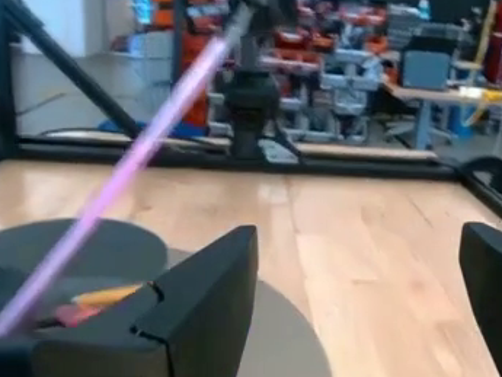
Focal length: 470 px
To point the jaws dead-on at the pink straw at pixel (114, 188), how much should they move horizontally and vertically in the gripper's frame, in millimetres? left: 96 mm, down: 26 mm
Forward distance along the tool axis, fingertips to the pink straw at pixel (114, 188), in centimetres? 8.9 cm
